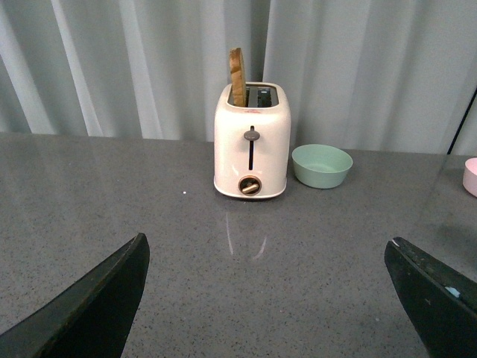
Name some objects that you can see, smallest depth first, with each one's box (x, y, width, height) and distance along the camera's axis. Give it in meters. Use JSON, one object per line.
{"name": "white toaster", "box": [214, 82, 77, 117], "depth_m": 0.464}
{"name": "bread slice", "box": [229, 48, 18, 59], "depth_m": 0.492}
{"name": "pink cup", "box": [463, 157, 14, 40], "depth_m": 0.575}
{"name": "green bowl", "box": [292, 144, 61, 45], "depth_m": 0.653}
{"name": "gray curtain", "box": [0, 0, 477, 153], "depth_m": 0.657}

